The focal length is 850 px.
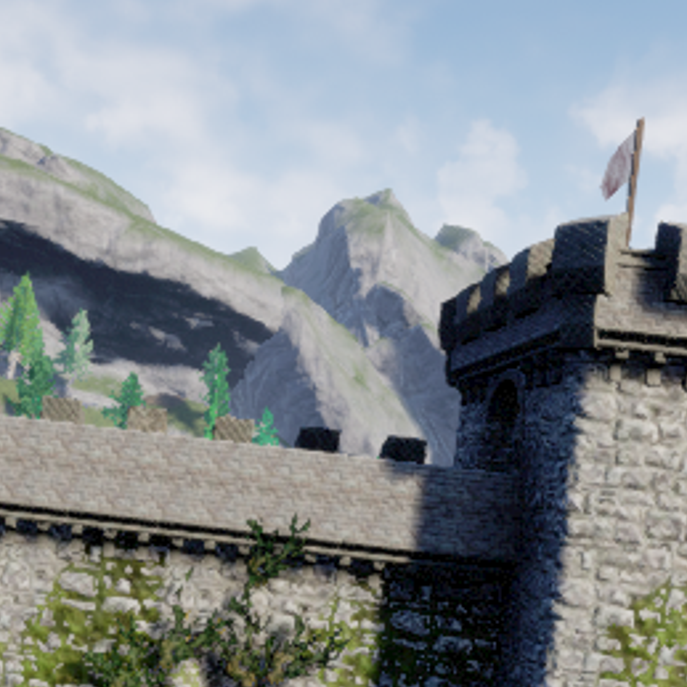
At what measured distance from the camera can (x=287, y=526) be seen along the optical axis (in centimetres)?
2461

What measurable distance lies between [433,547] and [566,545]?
3721mm

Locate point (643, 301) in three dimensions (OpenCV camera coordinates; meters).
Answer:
(7.38, -0.81, 24.30)

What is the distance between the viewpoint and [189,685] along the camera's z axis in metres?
23.5

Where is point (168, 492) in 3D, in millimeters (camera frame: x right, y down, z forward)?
(-5219, 4430, 24118)

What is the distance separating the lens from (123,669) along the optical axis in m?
23.1

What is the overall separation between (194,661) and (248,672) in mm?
1632

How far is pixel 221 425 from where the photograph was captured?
28923 millimetres

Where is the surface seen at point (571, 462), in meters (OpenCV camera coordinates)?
(5.78, 3.38, 23.90)

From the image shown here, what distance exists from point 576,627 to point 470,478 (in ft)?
16.5

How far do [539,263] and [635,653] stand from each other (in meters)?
11.0

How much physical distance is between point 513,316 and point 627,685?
36.8ft

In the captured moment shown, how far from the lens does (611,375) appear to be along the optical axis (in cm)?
2418

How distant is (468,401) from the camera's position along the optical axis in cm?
3208

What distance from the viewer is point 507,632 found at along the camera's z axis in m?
25.4

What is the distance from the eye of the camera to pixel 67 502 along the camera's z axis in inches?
926

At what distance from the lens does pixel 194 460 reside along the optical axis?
24.4 meters
